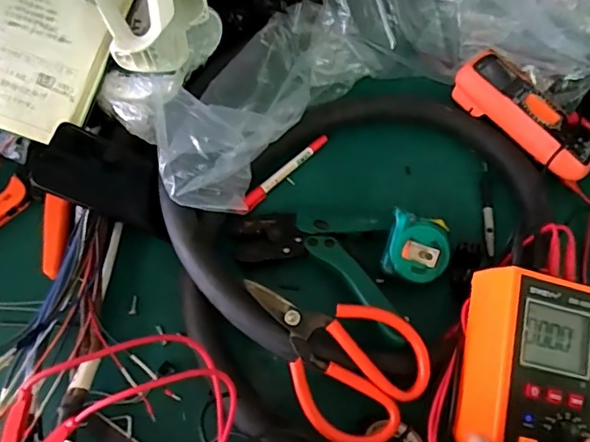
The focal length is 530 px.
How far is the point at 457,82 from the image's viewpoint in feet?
1.940

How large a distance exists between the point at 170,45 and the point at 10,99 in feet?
0.576

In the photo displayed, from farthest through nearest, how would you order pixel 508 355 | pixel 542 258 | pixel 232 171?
pixel 232 171 > pixel 542 258 > pixel 508 355

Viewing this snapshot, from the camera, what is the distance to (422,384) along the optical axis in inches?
17.83

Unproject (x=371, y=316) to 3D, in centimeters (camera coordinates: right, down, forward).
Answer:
(6.8, 8.4, 47.0)

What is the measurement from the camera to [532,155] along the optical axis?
55.9 cm

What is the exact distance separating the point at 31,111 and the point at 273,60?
0.909 feet

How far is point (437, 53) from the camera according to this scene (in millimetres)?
629

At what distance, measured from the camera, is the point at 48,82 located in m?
0.553

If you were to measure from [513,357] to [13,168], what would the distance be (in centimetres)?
55.1

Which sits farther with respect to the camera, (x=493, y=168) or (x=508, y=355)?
(x=493, y=168)

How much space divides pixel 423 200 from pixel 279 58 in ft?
0.812

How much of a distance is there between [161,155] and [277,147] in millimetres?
140

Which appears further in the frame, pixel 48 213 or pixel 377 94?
pixel 377 94

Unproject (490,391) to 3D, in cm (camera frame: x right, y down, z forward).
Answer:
(15.4, 13.4, 41.9)

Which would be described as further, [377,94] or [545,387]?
[377,94]

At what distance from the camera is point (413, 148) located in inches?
24.19

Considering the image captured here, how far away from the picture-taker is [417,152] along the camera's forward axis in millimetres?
613

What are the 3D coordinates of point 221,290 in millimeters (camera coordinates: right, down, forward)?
(-67, 64, 488)

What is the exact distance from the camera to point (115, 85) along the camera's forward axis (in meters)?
0.562

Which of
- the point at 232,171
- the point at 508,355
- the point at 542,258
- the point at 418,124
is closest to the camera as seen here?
the point at 508,355

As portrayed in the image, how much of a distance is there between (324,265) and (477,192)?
0.638 feet

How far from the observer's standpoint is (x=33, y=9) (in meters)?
0.566
